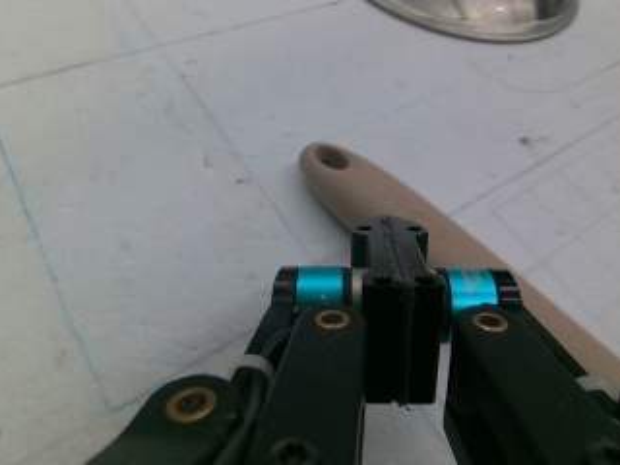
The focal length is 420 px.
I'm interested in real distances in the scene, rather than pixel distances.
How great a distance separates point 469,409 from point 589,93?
7.32 inches

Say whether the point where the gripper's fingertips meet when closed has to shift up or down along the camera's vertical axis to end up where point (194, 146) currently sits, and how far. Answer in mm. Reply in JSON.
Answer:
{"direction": "up", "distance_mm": 37}

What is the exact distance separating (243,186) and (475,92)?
0.368ft

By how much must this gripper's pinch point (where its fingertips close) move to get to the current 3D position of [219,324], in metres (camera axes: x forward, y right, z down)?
(0.002, -0.043, 0.017)

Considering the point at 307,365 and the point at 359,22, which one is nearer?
the point at 307,365

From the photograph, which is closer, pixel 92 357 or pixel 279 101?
pixel 92 357

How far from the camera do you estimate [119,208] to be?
0.132 meters

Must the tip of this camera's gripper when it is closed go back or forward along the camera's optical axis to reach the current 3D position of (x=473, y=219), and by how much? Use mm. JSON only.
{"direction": "forward", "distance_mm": 28}

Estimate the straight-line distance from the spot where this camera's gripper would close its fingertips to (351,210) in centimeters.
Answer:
1.6

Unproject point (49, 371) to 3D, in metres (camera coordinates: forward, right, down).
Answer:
(0.106, -0.062, 0.033)

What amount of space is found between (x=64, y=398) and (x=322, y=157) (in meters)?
0.095

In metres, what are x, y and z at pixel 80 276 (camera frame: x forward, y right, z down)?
(0.120, -0.062, 0.012)

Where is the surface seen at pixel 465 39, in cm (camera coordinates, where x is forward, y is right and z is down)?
(20.1, 7.7, -9.5)

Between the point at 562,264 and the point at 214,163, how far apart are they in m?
0.122

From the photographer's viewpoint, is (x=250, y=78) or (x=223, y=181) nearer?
(x=223, y=181)

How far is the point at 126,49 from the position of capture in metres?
0.174

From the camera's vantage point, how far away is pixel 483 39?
201 mm

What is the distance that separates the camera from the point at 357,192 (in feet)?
0.384

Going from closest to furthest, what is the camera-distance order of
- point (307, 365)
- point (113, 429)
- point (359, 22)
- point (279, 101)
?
point (307, 365)
point (113, 429)
point (279, 101)
point (359, 22)

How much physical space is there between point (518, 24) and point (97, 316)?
0.751ft

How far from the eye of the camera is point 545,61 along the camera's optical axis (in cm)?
19.8

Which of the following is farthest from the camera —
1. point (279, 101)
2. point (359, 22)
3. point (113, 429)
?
point (359, 22)

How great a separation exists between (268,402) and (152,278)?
0.259ft

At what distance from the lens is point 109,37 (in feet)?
0.581

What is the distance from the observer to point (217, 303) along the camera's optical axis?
11.8cm

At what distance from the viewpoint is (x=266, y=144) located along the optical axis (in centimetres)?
15.2

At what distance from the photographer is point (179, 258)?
125 mm
